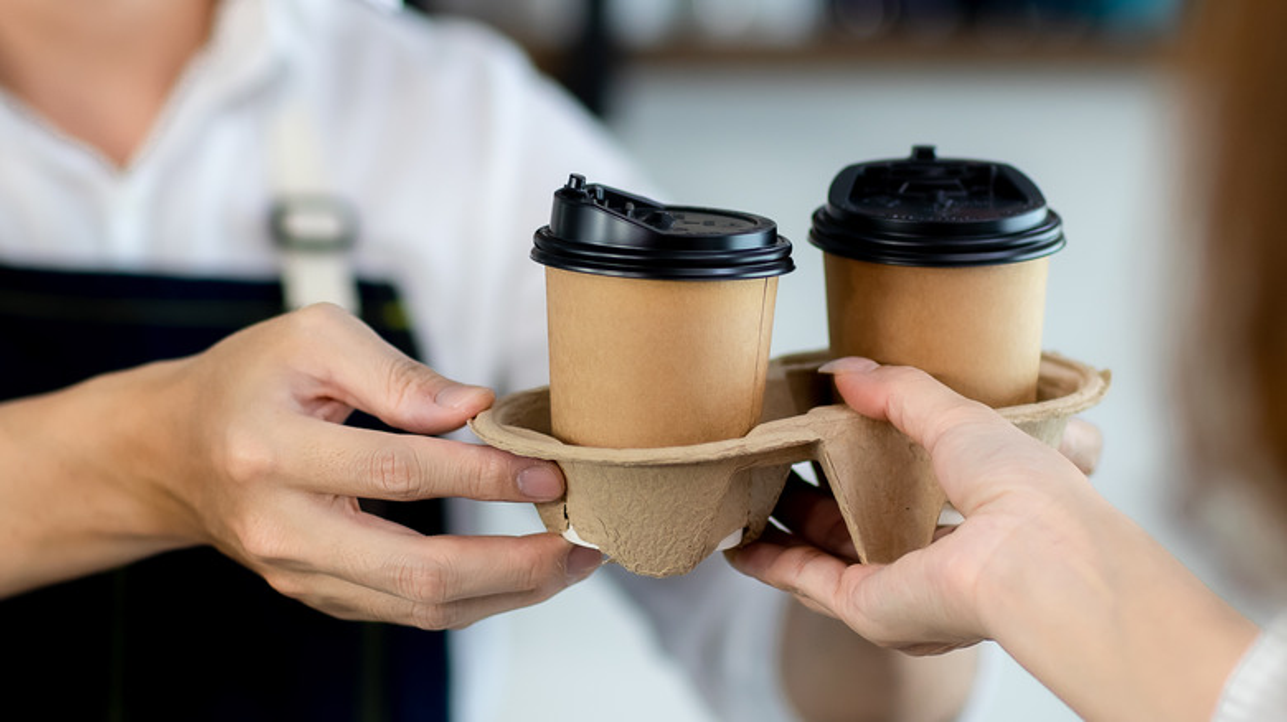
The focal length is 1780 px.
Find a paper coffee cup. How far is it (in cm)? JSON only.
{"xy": [655, 318], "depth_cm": 60.1}
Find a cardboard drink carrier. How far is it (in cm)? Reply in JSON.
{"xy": [743, 411], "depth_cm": 62.6}
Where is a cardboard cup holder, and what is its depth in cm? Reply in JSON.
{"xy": [758, 470], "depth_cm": 64.4}
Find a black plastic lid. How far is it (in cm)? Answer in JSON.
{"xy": [657, 238], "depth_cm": 58.8}
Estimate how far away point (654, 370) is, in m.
0.608
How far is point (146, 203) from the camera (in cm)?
92.7
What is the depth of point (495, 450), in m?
0.630
